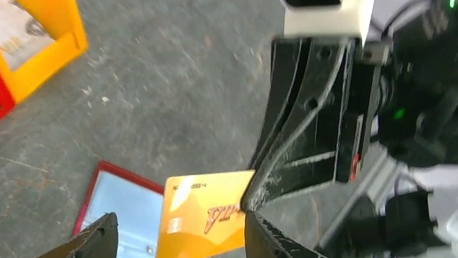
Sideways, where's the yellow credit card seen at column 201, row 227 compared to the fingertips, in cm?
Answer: right 1.2 centimetres
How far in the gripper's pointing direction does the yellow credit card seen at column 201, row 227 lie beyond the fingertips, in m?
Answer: 0.026 metres
